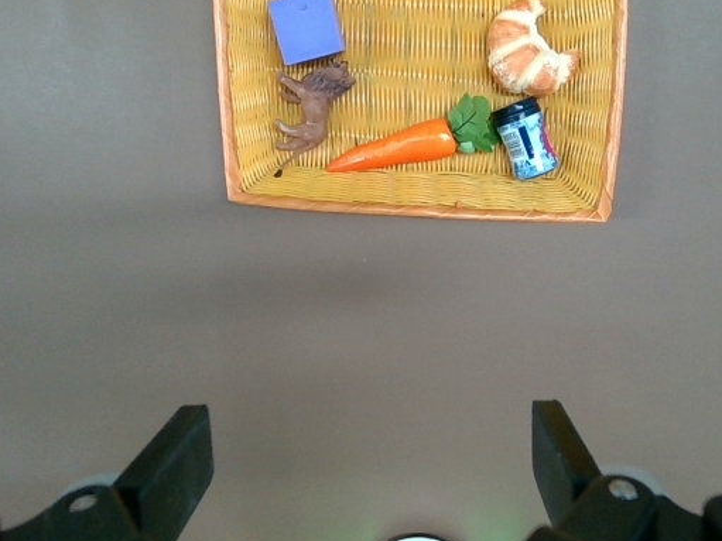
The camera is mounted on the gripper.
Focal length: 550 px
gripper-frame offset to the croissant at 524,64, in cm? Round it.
right: 13 / up: 16 / forward: 40
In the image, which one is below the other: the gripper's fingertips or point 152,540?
point 152,540
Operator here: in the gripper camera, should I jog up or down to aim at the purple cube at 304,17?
up
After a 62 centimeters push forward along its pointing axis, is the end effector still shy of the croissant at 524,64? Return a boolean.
false
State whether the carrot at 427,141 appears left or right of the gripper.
right
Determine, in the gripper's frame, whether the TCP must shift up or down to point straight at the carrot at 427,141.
up
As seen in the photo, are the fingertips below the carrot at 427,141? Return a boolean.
true
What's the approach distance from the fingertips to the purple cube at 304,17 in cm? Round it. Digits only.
39
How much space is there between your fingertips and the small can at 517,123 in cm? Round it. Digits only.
44
